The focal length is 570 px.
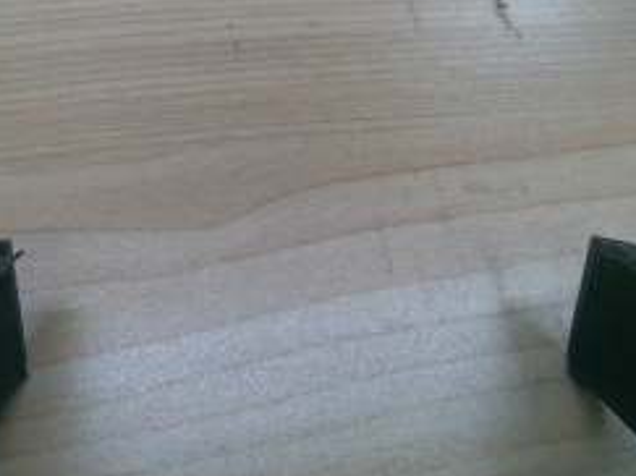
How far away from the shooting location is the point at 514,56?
14.4cm

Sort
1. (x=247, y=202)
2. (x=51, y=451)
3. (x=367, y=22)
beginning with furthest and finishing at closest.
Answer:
(x=367, y=22) → (x=247, y=202) → (x=51, y=451)

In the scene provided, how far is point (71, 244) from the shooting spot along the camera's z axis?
110 millimetres

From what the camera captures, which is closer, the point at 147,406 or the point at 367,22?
the point at 147,406

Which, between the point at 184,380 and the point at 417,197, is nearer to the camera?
the point at 184,380

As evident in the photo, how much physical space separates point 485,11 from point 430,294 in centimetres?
7.8

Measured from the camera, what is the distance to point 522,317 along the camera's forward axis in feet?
0.39

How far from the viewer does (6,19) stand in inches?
5.09

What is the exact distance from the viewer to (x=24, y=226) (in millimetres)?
110

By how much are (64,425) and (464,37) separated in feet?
0.41

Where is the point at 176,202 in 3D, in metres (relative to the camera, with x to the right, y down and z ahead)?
(-0.030, -0.007, 0.117)

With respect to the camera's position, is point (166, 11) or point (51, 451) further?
point (166, 11)

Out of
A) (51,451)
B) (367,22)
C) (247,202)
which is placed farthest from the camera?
(367,22)

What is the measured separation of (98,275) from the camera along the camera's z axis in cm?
10.9

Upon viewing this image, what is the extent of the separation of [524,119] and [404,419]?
0.244 ft

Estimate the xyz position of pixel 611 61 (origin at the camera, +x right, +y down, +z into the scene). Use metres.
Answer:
(0.070, -0.043, 0.147)

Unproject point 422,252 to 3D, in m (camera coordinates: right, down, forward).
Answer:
(0.021, 0.003, 0.121)

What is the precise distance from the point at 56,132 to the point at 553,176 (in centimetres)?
11.0

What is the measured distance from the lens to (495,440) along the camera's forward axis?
10.8 centimetres

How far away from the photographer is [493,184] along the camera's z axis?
0.13 metres

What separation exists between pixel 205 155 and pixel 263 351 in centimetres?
4.4

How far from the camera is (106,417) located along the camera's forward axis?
9.9 cm

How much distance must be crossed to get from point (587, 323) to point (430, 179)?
0.05 m
